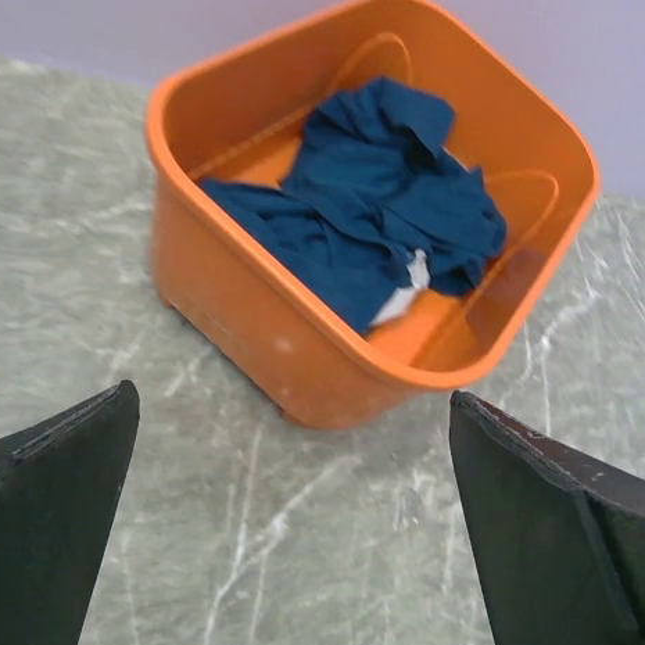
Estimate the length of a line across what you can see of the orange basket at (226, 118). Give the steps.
Physical size ≈ 27.6 cm
Edges: (205, 62), (510, 343)
Apparent size = √((510 - 205)² + (343 - 62)²) = 415 px
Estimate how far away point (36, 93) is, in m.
0.505
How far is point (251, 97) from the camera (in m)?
0.447
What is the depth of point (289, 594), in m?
0.391
